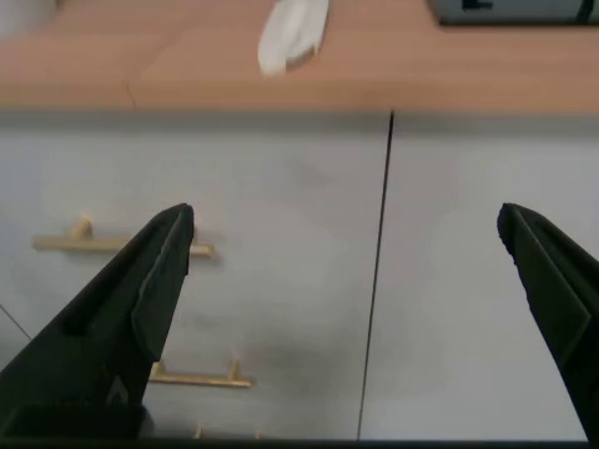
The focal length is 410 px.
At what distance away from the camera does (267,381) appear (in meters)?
0.53

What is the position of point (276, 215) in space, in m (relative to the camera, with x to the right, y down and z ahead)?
(-0.017, -0.007, 0.319)

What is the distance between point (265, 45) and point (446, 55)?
0.388 feet

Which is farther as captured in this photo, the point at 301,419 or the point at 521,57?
the point at 301,419

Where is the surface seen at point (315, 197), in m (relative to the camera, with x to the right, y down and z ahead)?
(0.012, -0.020, 0.303)

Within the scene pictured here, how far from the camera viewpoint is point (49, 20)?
0.34m

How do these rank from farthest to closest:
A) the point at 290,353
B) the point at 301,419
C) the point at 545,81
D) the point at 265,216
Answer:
the point at 301,419
the point at 290,353
the point at 265,216
the point at 545,81

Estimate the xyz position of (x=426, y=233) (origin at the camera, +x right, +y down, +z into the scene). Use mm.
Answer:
(101, 7, 321)

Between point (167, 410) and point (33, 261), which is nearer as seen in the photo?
point (33, 261)

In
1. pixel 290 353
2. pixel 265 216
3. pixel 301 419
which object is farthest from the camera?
pixel 301 419

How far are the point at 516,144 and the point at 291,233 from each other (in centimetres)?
17.5

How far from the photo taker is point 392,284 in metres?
0.37

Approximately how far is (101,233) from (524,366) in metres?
0.47

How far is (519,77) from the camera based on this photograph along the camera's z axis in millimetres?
238

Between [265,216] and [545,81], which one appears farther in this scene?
[265,216]

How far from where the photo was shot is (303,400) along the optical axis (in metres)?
0.57

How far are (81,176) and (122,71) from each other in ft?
0.31

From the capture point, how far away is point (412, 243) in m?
0.33

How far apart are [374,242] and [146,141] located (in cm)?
18.6

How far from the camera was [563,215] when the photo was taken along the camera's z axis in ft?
0.97

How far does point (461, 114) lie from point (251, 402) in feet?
1.63

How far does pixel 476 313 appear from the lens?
396 mm

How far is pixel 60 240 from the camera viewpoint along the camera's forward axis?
334mm
